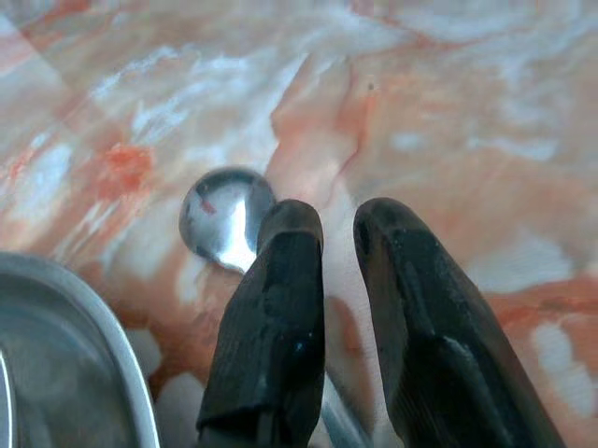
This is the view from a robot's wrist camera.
[request] Which of point (63, 16) and point (258, 115) is at the greater distance from the camera?
[reply] point (63, 16)
[request] I need to know: is point (104, 23) nearer the camera than point (321, 140) is?
[reply] no
[request] what depth is point (191, 367) at
In cm, please. Just the number.
[reply] 13
[request] Point (203, 43) or point (143, 282): which one is nearer the camera?
[reply] point (143, 282)
[request] How far off is point (203, 43) from point (104, 23) (cm)? Just the number.
[reply] 14
[request] How far would I have to move to get from point (191, 367) to point (63, 16) in a straight line (cm)? Just the number.
[reply] 40
[request] Judging from the image, how far is point (143, 282) from point (258, 115) (cm)? Just the number.
[reply] 10
